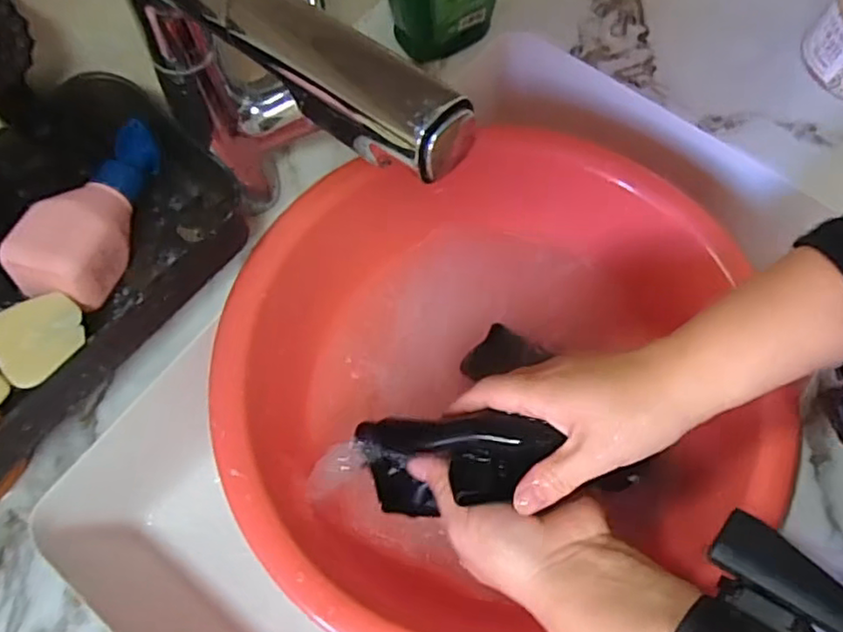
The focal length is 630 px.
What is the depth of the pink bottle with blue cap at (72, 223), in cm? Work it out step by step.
Opposite edges: (160, 150), (19, 292)
Real size ≈ 10.6 cm
Apparent size = sqrt((160 - 19)^2 + (292 - 150)^2) = 200 px
Distance from the camera = focal length * real size / apparent size = 630 * 10.6 / 200 = 33.4 cm
